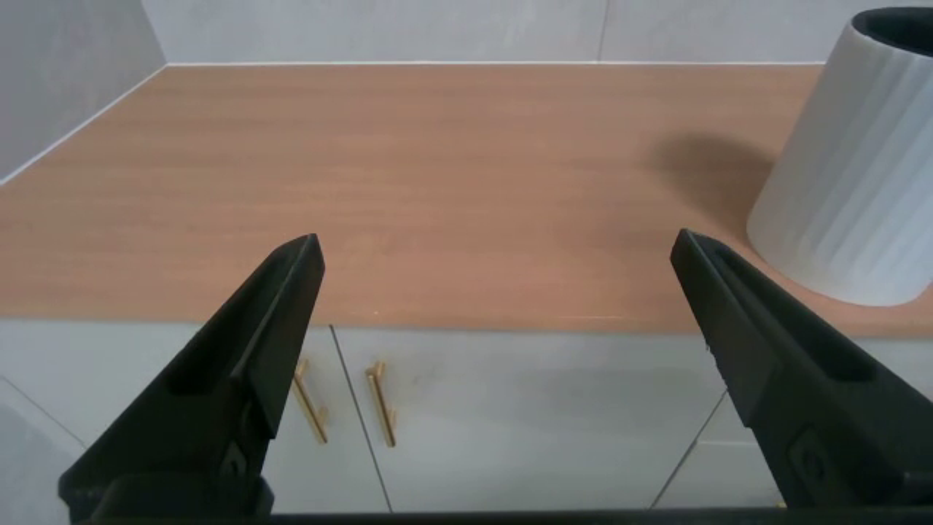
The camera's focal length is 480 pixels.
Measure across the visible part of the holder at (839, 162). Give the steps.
Real size ≈ 21.9 cm
Opposite edges: (839, 35), (839, 299)
Size in the image = 299 - 35 = 264 px
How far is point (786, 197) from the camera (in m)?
0.42
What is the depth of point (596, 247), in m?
0.48
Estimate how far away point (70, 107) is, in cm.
66.2
